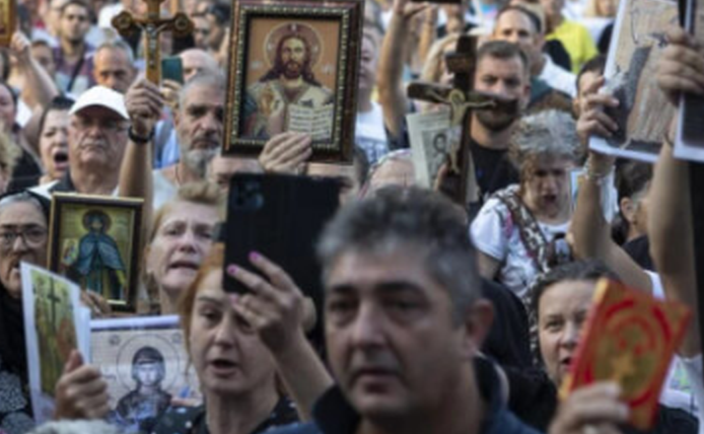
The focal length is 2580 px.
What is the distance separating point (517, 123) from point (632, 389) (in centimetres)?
573

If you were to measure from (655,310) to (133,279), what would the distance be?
3847 mm

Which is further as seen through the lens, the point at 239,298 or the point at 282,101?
the point at 282,101

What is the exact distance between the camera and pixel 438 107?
9630 millimetres

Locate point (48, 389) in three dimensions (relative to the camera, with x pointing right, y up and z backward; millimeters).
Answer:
(-752, -428, -6385)

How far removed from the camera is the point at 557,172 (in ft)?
29.9

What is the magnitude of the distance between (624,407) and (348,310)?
0.52 metres

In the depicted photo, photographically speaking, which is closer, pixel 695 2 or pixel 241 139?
pixel 695 2

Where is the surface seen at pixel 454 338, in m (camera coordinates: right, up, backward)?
(0.17, -0.21, -4.37)

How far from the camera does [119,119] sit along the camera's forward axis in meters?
9.59

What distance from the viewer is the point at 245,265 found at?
5.19 meters

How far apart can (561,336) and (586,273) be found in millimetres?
235

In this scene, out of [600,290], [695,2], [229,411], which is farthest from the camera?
[229,411]

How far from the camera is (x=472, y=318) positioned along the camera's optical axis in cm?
444

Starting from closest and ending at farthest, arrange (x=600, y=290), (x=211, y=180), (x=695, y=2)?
(x=600, y=290), (x=695, y=2), (x=211, y=180)

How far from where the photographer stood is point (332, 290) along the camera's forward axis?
14.3 feet

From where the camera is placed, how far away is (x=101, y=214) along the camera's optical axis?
7.81 metres

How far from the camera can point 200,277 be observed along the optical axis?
20.2 ft

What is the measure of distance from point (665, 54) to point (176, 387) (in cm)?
205

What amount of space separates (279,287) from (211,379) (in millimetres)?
991

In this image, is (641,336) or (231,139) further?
(231,139)

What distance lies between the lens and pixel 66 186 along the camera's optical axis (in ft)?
31.9

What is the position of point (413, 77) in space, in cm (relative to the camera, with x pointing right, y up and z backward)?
(37, 83, -1547)
